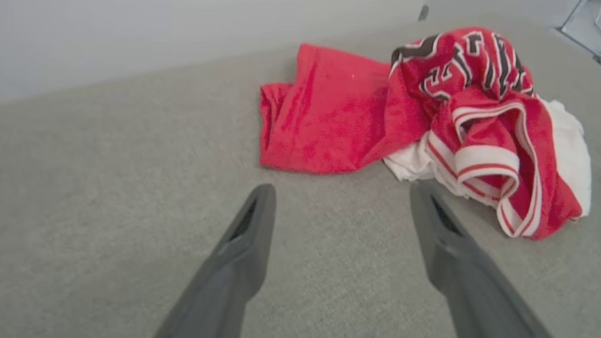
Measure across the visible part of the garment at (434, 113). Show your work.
Actual span ≈ 28.9 cm
Edge pixels: (297, 74), (589, 158)
Span in pixels = sqrt((589 - 297)^2 + (158 - 74)^2) = 304 px
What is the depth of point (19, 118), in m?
0.277
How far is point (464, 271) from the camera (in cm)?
7.0
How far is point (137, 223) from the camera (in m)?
0.228
